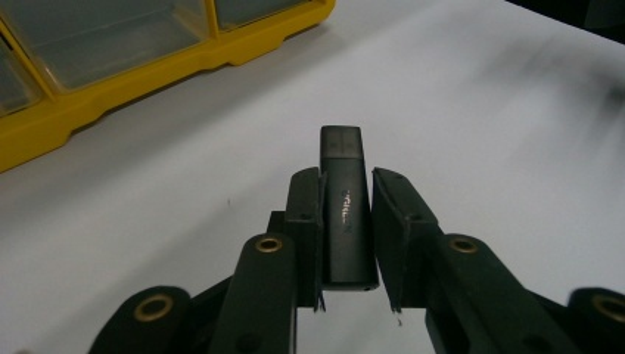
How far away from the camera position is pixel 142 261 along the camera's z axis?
0.17 metres

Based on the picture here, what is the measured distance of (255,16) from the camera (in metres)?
0.28

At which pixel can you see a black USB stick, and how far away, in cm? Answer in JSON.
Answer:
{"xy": [344, 205], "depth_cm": 9.3}

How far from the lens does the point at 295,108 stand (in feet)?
0.83

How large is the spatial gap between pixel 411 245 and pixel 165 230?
15.1cm

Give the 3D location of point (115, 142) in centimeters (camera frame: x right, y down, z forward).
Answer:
(-13.3, -2.3, 21.5)

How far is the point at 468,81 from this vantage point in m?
0.30

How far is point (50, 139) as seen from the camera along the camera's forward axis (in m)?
0.20

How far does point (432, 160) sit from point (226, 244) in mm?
155

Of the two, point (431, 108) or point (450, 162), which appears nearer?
point (450, 162)

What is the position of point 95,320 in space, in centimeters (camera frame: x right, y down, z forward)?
(-10.2, 6.7, 14.9)

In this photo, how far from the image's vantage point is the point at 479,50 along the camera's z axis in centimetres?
33.6

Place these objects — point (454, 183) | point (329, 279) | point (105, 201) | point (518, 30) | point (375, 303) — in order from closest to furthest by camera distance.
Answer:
point (329, 279), point (375, 303), point (105, 201), point (454, 183), point (518, 30)

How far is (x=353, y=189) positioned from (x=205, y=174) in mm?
138

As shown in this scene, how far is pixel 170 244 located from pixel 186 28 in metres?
0.16

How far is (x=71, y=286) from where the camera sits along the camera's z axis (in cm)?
15.7

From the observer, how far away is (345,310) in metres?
0.16

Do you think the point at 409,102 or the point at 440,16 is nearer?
the point at 409,102
